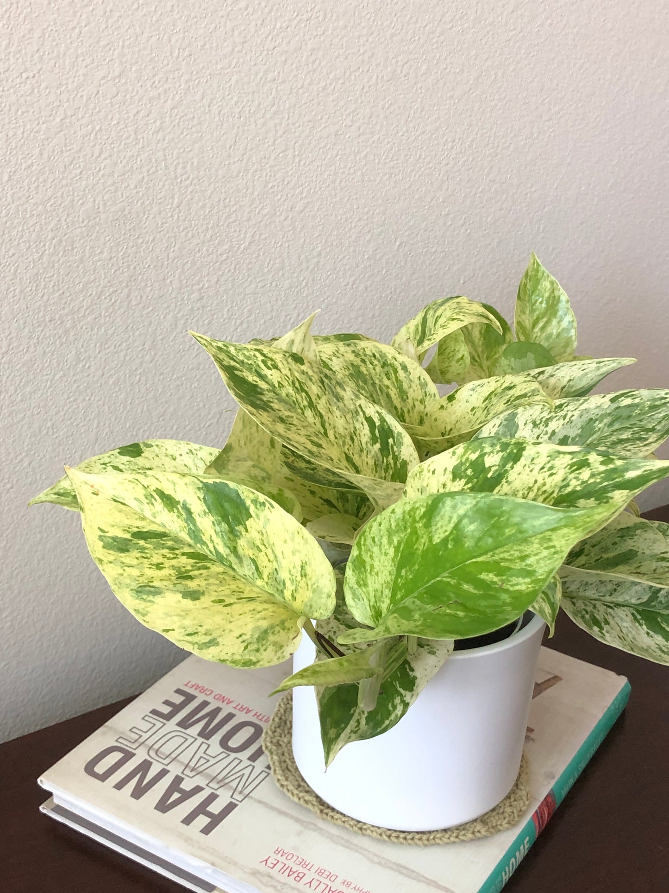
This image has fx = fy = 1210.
(1) How far back from the lens is the woven beige coaster (metres)?
Solution: about 0.719 m
(2) In this picture, how far from the camera is the green leaf near (457,562) (metres)?
Solution: about 0.494 m
(3) Work out how far the spot at (62,535) is from the camera's viewpoint. Report lengths in metres.
Solution: about 0.872 m
(4) For this image, determine the depth of the spot at (40,375). Report lengths in metres.
Solution: about 0.811 m
(5) Depth check: which is nearer the camera, the spot at (81,762) or the white ceramic pot?
Solution: the white ceramic pot
(6) what is distance of the spot at (351,724) to the camera
Report lengths in metres.
Solution: about 0.587 m
